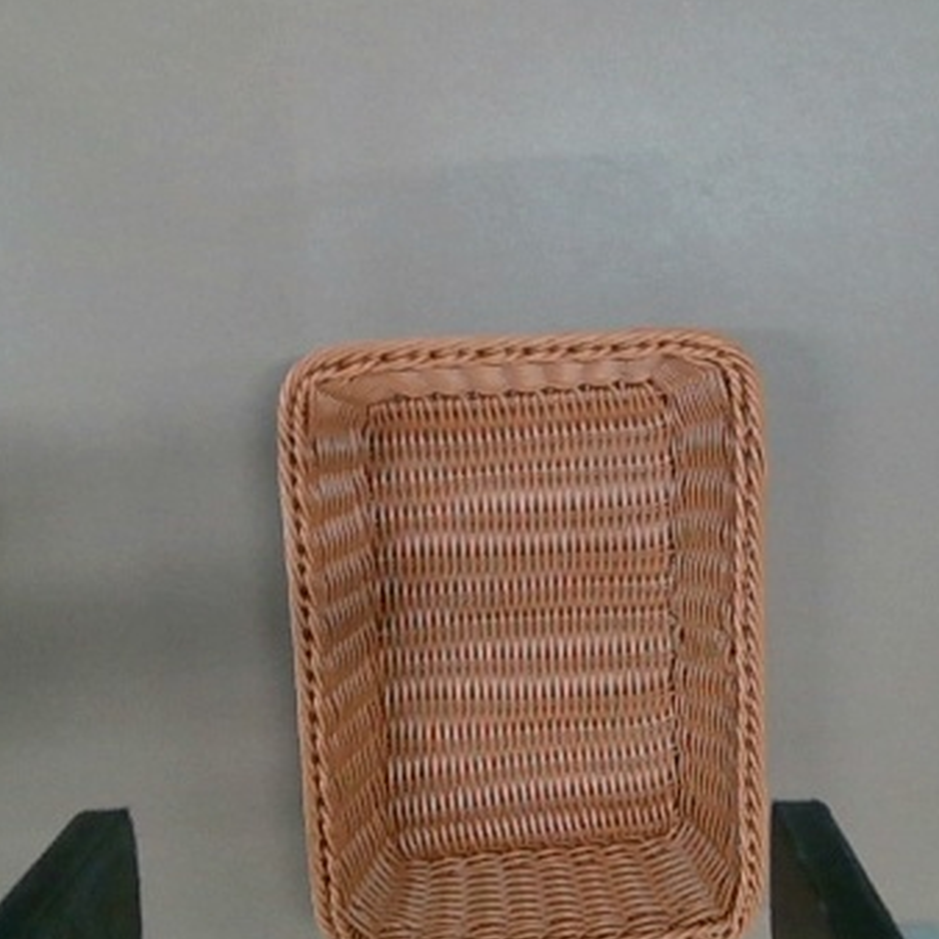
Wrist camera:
Q1. Is the tool tip left of the basket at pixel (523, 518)? Answer in JSON.
A1. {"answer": true}

Q2. What's the forward offset of the basket from the fingertips along the tool axis? (Unit: metres) Answer in JSON.
A2. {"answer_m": 0.438}

